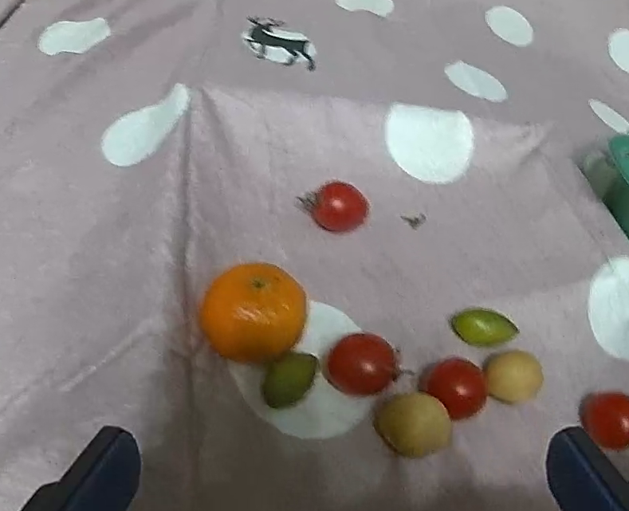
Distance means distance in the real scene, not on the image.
> Now find how far the spot at pixel 343,352 is from the spot at pixel 17,329. Reply in plain English.
The 3D distance between the spot at pixel 17,329 and the spot at pixel 343,352 comes to 0.146 m.
> Quick sanity check: the spot at pixel 80,119 more than 0.1 m out from the camera? Answer yes or no.
yes
> Can you estimate how far the spot at pixel 478,490 is from the spot at pixel 237,135? Reply in plain English.
Measured in 3D, the distance from the spot at pixel 237,135 to the spot at pixel 478,490 is 0.231 m.
> what depth is the spot at pixel 230,60 at
Reply in plain English.
The distance from the camera to the spot at pixel 230,60 is 0.363 m.
